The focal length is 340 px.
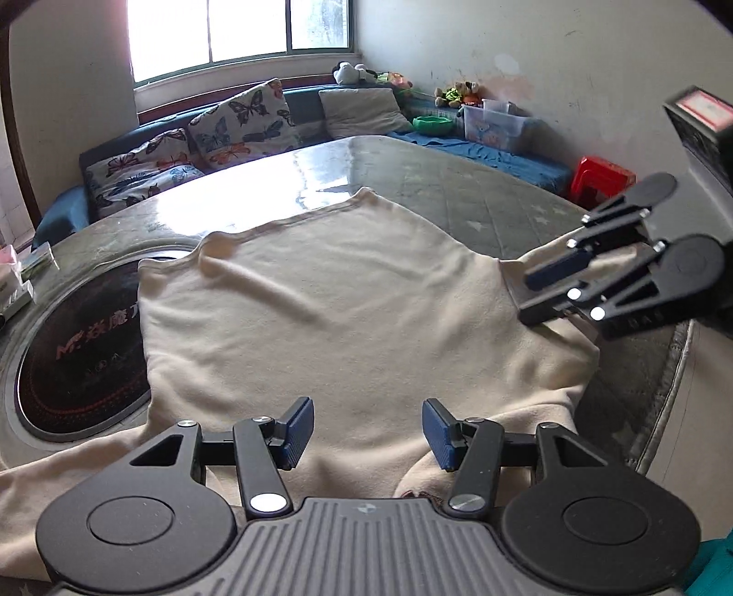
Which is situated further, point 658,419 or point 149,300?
point 149,300

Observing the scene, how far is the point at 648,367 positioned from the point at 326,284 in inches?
10.56

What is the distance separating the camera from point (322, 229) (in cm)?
33.3

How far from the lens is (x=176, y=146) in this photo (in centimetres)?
150.1

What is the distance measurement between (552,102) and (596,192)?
0.71 meters

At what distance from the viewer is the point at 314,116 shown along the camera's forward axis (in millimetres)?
2004

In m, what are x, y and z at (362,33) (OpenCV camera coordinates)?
(-0.098, -2.812, 2.430)

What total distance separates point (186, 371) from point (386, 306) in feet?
0.48

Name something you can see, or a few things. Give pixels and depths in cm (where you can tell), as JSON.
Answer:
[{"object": "cream garment", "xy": [348, 311], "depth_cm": 24.1}, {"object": "dark round cooktop inset", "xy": [69, 348]}, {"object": "red stool", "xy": [600, 176], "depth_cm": 134.1}]

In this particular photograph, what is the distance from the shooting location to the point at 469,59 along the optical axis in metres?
1.87

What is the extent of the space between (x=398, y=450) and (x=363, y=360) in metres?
0.06

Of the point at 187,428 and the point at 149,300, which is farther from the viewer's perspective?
the point at 149,300

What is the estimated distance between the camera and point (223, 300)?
10.00 inches

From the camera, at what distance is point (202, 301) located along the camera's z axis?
10.02 inches

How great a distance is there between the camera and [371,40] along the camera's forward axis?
2413 millimetres

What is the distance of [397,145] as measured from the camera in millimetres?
642

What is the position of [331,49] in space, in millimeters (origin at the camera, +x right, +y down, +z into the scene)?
(-392, -2620, 2483)

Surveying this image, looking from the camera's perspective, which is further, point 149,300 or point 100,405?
point 149,300
